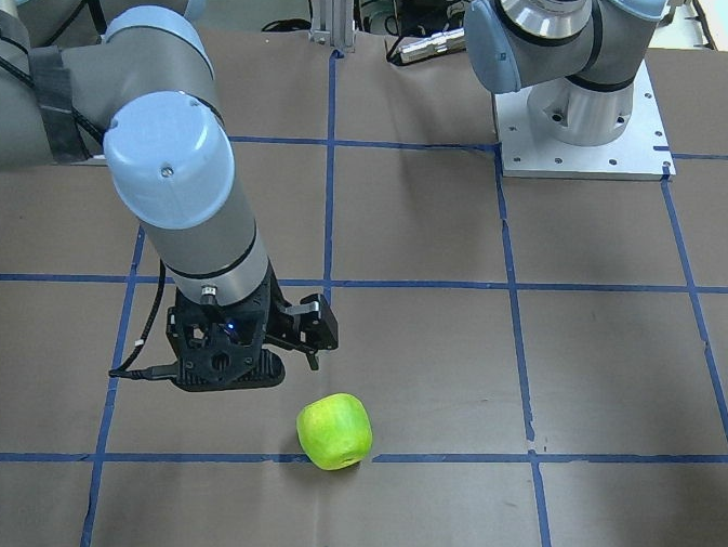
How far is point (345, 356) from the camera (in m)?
0.92
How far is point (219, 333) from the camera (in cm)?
58.3
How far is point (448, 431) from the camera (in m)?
0.87
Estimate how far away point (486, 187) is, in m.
1.07
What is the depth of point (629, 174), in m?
1.08
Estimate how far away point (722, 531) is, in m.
0.83
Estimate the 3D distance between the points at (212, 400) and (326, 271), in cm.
22.4
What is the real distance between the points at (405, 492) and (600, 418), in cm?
25.3
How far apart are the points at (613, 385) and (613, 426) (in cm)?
5.3
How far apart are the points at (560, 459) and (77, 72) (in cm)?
62.7
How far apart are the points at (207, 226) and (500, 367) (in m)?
0.50
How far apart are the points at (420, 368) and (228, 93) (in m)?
0.54
